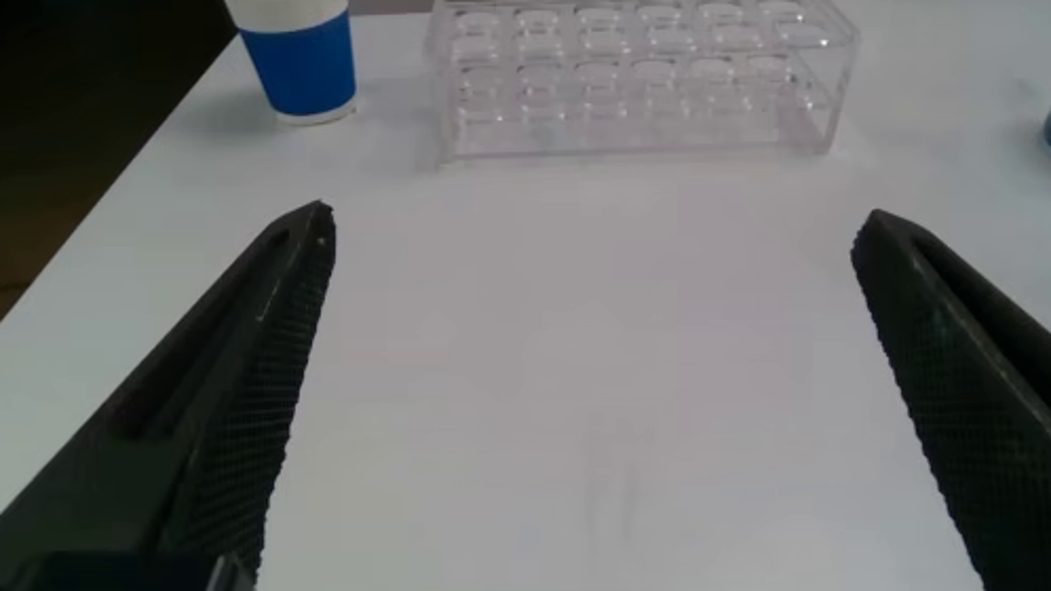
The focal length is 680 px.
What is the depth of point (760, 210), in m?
0.370
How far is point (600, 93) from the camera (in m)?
0.393
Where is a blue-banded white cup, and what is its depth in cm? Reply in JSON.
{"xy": [292, 22], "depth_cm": 40.6}
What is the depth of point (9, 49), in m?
2.513
